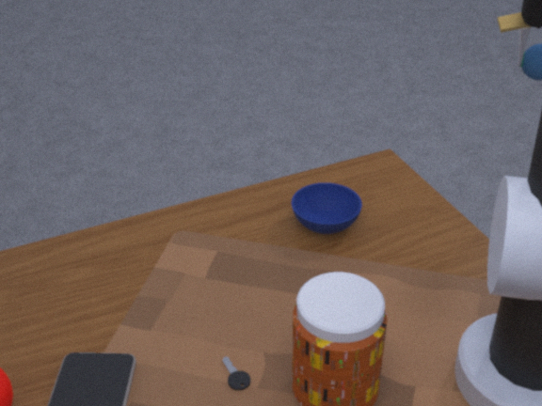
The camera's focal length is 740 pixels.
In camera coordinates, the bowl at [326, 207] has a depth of 38in.
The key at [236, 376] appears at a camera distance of 29in.
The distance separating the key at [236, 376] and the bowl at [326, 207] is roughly 12in.
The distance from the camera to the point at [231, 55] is 113in.
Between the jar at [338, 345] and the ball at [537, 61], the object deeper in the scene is the ball.
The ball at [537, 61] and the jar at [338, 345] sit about 17in from each other.
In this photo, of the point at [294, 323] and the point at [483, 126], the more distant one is the point at [483, 126].
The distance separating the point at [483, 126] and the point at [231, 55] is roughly 40in.
